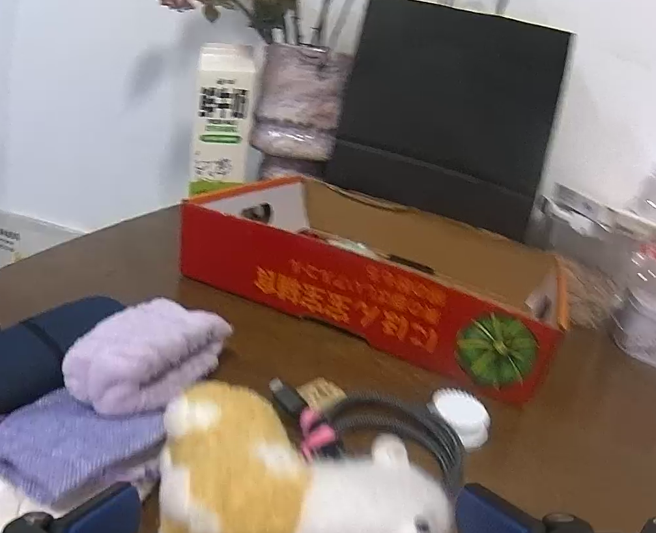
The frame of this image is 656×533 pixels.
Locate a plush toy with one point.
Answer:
(298, 503)

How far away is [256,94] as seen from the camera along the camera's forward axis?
596mm

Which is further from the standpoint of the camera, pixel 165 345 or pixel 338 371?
pixel 338 371

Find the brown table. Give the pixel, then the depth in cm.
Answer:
(591, 477), 26.6 cm

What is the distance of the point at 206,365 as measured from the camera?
0.277 metres

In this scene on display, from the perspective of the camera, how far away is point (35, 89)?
0.900 metres

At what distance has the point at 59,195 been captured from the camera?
0.952 metres

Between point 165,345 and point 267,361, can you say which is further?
point 267,361

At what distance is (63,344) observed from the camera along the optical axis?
0.829 feet

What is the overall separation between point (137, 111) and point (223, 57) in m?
0.323

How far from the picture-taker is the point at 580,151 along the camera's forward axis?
57.2cm

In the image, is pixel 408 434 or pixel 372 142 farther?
pixel 372 142

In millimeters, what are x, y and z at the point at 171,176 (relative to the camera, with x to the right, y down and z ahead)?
(-273, -169, 828)

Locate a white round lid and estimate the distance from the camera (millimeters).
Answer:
[461, 415], 280 millimeters

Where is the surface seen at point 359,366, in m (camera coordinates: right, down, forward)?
(0.023, 0.071, 0.342)

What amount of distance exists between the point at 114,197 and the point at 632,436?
3.006 feet

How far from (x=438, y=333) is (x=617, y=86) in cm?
46.4

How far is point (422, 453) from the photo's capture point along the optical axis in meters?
0.262

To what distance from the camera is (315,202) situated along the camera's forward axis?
0.604 metres

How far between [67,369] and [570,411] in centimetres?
35.6
